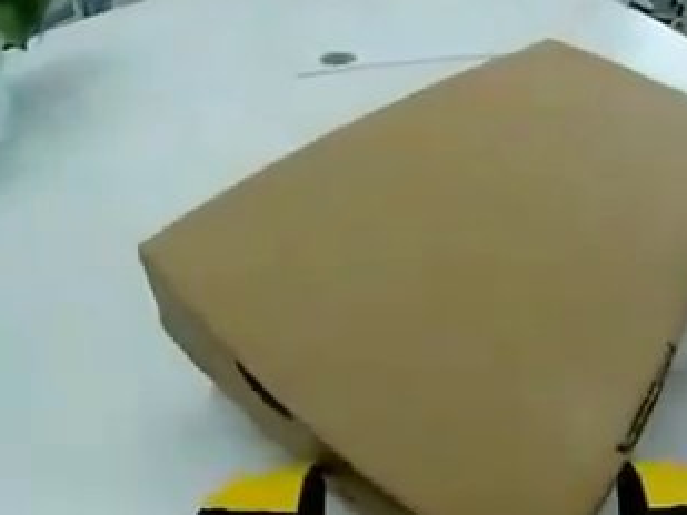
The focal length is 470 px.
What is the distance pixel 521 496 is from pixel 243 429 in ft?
0.47

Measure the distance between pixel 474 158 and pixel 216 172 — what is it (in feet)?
0.75

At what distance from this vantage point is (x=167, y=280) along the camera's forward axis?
0.14m

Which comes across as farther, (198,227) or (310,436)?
(198,227)

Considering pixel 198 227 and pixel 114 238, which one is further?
pixel 114 238

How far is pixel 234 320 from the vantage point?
0.12 meters

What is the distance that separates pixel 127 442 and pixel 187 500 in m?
0.04

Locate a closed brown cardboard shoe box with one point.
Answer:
[459, 267]

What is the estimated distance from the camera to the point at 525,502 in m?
0.08

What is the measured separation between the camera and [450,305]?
122 mm

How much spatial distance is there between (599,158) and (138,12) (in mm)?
925

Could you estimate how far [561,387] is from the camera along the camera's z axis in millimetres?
101

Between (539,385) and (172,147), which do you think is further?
(172,147)

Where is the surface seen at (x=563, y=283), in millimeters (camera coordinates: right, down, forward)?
(63, 7, 125)

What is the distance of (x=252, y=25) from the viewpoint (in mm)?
608

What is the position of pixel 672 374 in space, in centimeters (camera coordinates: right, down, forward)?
(16.5, 6.2, 19.2)

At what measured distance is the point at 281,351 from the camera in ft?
0.38

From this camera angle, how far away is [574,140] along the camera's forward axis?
178mm
